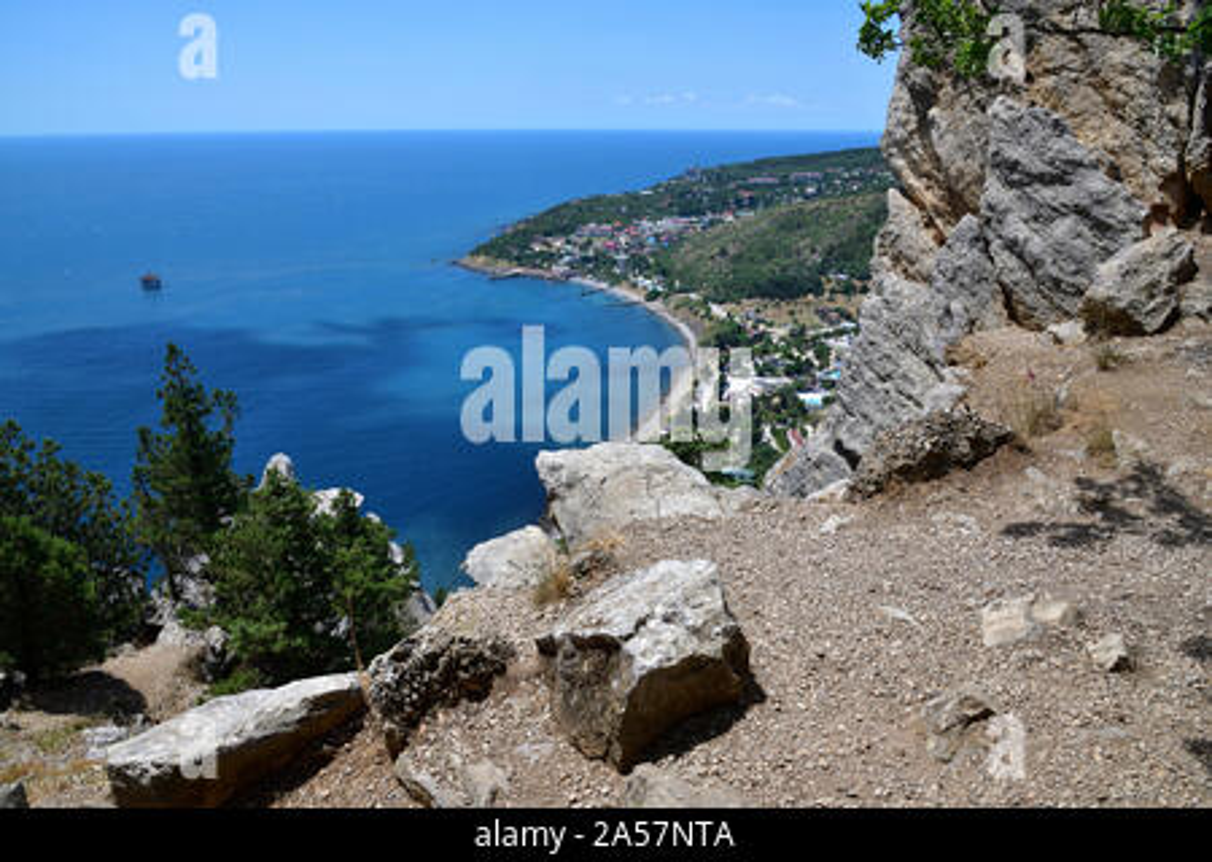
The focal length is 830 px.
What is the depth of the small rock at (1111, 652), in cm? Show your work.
Opposite edges: (1091, 661), (1127, 647)
True span: about 28.1 cm
Apparent span = sqrt((1127 - 1091)^2 + (661 - 647)^2) = 39 px
Depth = focal length * true span / apparent span = 830 * 28.1 / 39 = 598.0 cm
